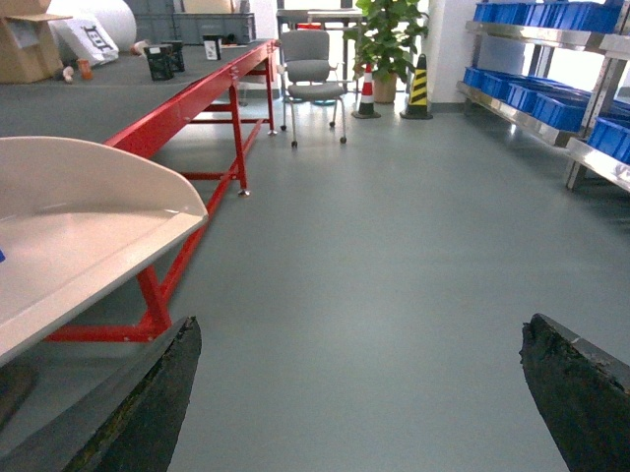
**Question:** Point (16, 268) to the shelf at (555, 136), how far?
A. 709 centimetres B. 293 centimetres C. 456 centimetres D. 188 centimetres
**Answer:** B.

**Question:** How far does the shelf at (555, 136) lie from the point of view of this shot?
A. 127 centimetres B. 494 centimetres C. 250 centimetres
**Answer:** C.

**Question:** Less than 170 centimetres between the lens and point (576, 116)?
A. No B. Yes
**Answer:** A.

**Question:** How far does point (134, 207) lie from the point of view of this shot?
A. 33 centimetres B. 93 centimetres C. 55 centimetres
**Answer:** A.

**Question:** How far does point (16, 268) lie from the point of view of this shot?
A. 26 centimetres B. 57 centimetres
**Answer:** A.

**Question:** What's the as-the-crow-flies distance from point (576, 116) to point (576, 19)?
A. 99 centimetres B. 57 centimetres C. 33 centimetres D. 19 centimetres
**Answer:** B.

